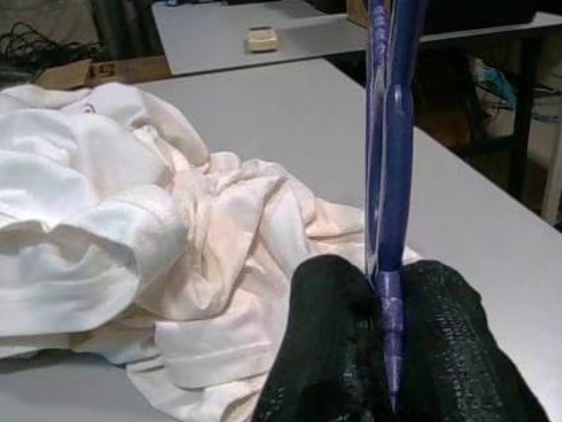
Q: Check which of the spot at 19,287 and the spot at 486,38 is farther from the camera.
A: the spot at 486,38
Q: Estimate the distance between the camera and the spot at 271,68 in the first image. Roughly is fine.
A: 0.80 metres
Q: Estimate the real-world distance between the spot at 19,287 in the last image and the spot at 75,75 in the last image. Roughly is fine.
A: 1.29 metres
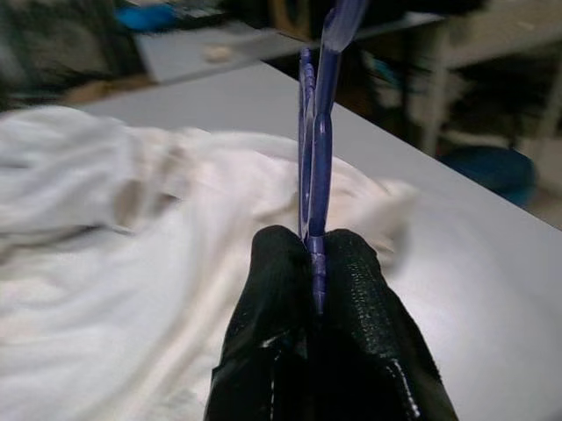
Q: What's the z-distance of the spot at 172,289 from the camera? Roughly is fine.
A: 0.21 metres
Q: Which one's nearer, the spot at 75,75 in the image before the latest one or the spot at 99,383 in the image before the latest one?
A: the spot at 99,383 in the image before the latest one
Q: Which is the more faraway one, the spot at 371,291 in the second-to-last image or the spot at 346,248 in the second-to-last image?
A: the spot at 346,248 in the second-to-last image
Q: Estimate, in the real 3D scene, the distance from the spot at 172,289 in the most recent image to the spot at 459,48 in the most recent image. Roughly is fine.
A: 0.97 metres
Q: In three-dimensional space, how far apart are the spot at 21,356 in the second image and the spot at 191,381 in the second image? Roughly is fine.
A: 0.11 metres
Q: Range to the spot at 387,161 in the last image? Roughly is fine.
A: 0.35 metres
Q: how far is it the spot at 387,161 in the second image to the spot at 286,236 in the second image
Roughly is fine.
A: 0.29 metres
